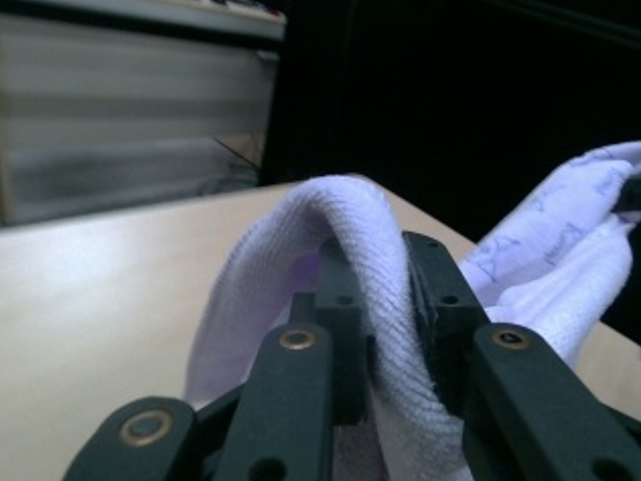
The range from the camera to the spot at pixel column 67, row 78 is 1.3 m.
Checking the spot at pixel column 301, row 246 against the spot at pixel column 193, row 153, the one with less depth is the spot at pixel column 301, row 246.
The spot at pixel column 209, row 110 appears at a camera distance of 1.8 m.
